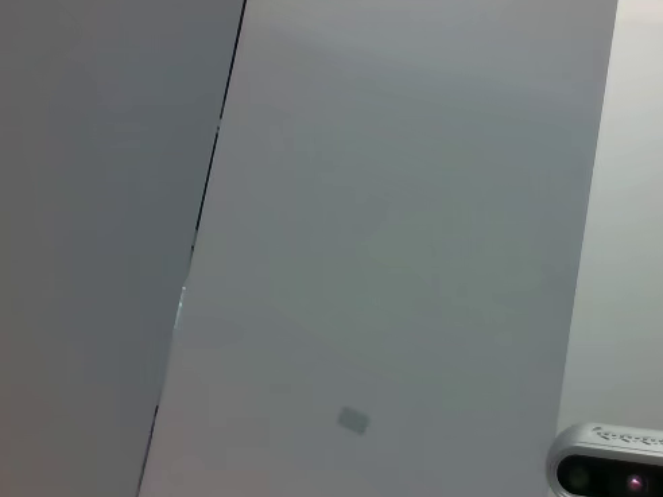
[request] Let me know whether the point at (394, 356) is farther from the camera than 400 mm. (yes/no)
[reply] Yes.
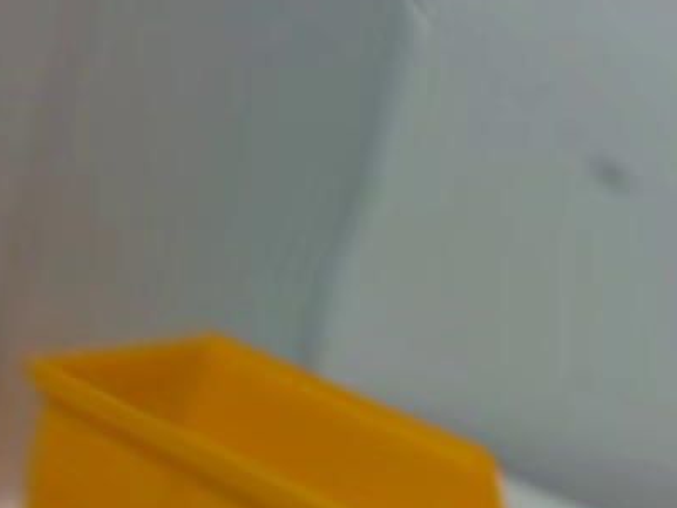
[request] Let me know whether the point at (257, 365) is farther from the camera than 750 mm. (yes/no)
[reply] No.
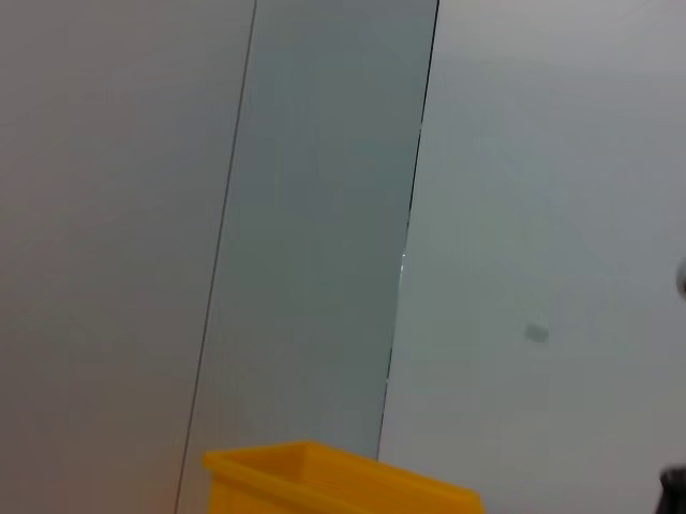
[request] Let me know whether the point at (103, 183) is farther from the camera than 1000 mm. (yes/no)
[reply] No.
